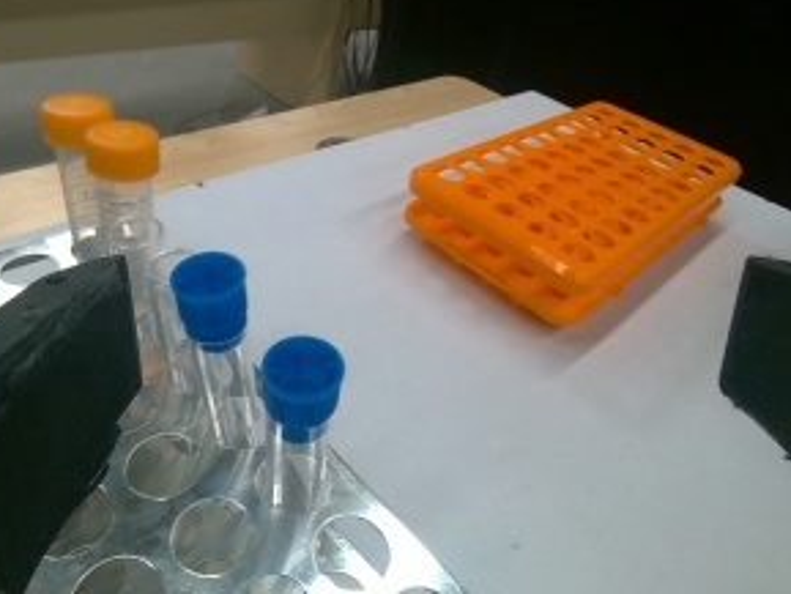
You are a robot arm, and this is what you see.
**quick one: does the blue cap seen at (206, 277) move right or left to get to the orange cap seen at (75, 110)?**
Left.

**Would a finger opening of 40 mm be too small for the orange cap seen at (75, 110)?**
No.

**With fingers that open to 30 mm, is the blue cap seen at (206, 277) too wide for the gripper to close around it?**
No.

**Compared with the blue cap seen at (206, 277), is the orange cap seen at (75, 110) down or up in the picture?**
Up.

